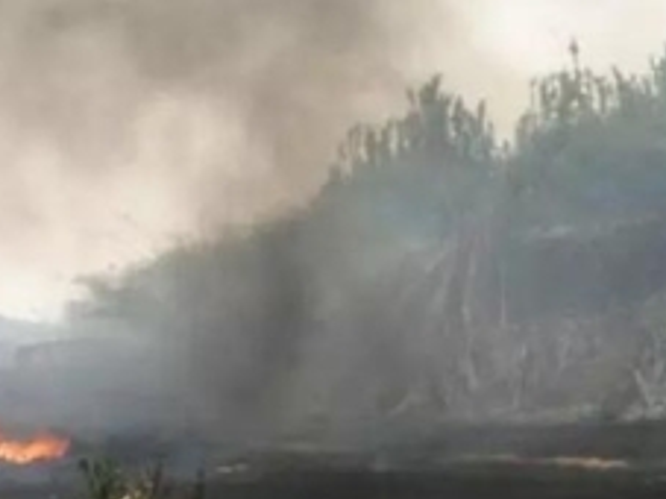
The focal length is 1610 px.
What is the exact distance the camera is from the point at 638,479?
45.3 m

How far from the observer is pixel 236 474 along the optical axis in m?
57.5

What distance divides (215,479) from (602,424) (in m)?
29.7

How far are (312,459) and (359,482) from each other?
1473 cm

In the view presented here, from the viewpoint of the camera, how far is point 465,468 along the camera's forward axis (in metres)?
55.3

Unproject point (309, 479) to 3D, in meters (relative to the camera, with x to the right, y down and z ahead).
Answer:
(-0.79, 7.53, 52.89)

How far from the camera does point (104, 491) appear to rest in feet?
55.3

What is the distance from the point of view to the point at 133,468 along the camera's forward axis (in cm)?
5908

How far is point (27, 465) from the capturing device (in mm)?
72664

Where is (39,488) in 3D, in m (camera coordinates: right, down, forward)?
(-10.13, 8.25, 55.27)

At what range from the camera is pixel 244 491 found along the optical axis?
48676 millimetres

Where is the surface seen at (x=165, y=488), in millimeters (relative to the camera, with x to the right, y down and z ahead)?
(-1955, 2789, 18774)

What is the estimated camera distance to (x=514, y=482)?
4728cm

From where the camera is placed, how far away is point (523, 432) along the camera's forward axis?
77087 mm
